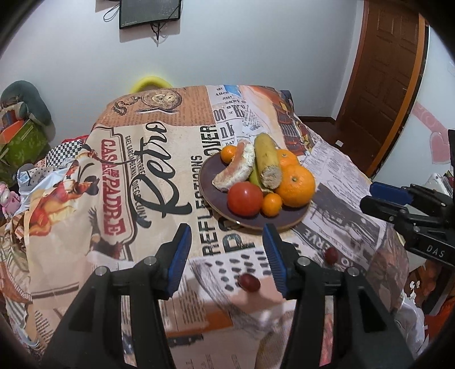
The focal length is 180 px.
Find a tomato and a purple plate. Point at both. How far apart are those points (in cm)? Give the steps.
Tomato: pixel (245, 197), depth ≈ 22.4 cm
Purple plate: pixel (288, 217), depth ≈ 25.0 cm
Difference in the image plane ≈ 7.6 cm
Depth difference = 25.0 - 22.4 = 2.6 cm
Distance = √(difference in the image plane² + depth difference²) = √(7.6² + 2.6²) = 8.0 cm
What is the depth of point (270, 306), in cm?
16.3
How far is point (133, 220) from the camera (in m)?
0.228
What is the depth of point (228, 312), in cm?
15.6
